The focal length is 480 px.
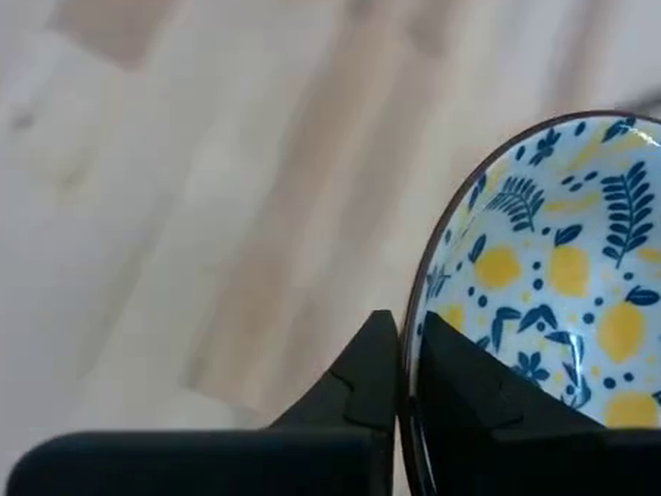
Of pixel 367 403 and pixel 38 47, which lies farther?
pixel 38 47

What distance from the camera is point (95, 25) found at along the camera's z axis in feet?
0.822

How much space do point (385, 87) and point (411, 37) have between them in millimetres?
43

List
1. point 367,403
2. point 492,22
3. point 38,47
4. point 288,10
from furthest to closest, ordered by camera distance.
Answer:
1. point 492,22
2. point 288,10
3. point 38,47
4. point 367,403

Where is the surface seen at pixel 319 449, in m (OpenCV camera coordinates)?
(-0.001, 0.015, 0.035)

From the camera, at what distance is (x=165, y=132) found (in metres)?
0.259

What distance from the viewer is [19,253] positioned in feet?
0.765

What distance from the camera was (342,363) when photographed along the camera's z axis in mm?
78

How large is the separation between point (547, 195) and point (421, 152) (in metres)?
0.180

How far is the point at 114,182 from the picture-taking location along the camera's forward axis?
250mm

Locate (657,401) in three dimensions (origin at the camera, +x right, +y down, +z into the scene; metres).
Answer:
(0.108, 0.051, 0.148)

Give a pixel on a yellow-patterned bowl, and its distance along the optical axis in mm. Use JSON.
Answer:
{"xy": [620, 297], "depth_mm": 155}

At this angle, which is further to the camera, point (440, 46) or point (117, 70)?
point (440, 46)

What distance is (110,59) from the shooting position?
0.827 ft

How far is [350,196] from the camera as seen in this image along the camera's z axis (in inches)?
11.61

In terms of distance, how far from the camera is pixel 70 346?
23.8cm

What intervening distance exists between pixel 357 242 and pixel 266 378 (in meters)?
0.097

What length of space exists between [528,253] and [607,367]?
0.048 meters
